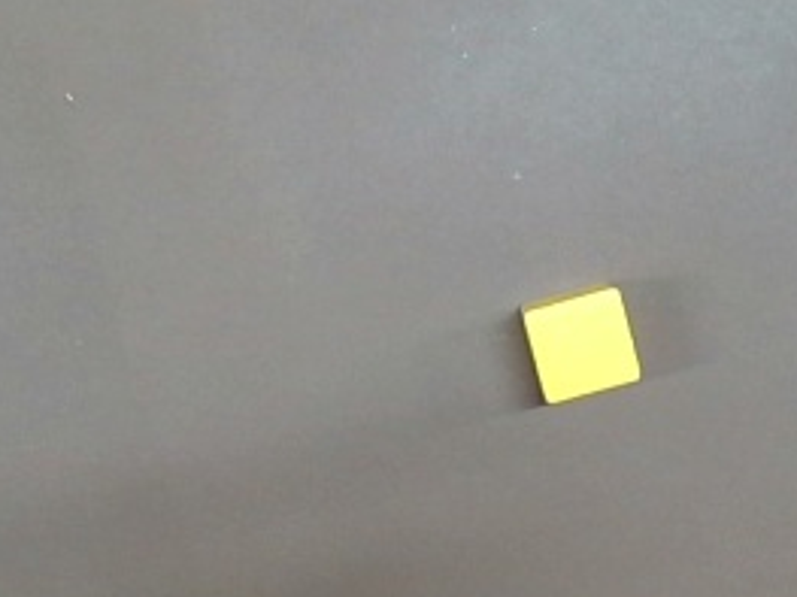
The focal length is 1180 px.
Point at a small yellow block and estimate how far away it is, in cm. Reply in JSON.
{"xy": [580, 340], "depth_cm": 61.3}
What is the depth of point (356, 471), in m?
0.666
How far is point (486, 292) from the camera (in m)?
0.643
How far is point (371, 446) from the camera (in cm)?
66.3
